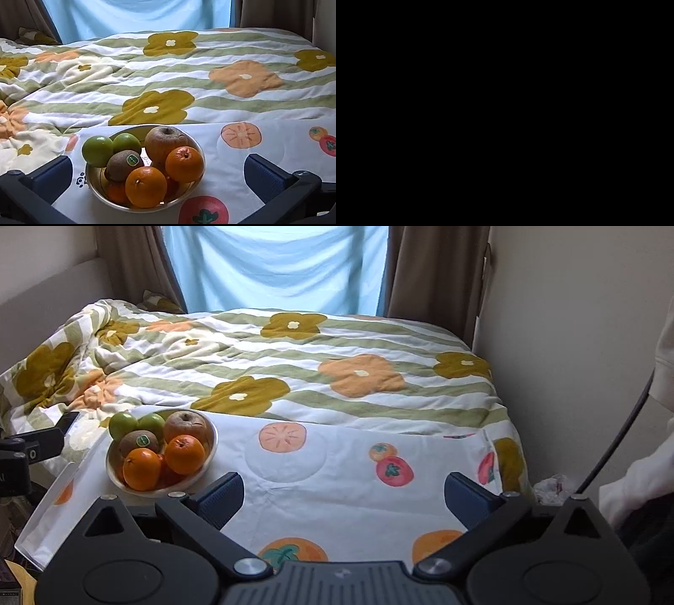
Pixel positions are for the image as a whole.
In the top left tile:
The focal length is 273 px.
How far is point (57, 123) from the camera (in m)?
0.927
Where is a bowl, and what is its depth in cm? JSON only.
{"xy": [104, 195], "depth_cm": 40.1}
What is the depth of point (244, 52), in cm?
121.2
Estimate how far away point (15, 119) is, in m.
0.963
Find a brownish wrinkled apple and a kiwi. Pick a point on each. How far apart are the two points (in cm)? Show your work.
Brownish wrinkled apple: pixel (167, 143), depth: about 43.1 cm
Kiwi: pixel (125, 165), depth: about 40.5 cm
Difference across the image: about 7.1 cm
Depth difference = 43.1 - 40.5 = 2.6 cm
Total distance = sqrt(difference across the image^2 + depth difference^2) = sqrt(7.1^2 + 2.6^2) = 7.6 cm
